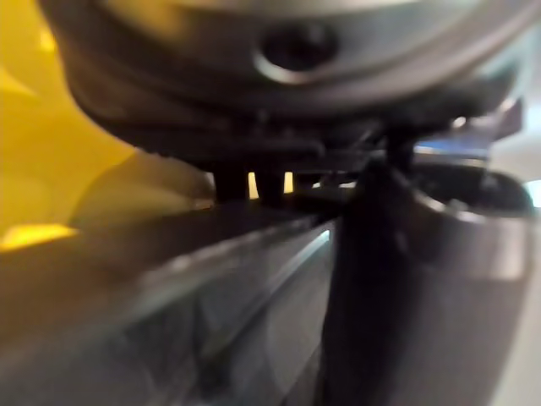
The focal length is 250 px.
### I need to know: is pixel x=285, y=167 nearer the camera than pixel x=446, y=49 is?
no

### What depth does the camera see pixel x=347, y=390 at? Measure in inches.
2.9

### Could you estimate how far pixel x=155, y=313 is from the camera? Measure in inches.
3.4

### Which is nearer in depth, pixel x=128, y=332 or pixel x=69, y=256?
pixel x=69, y=256

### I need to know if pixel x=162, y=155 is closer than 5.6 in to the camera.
yes

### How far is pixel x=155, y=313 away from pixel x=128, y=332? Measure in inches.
0.4

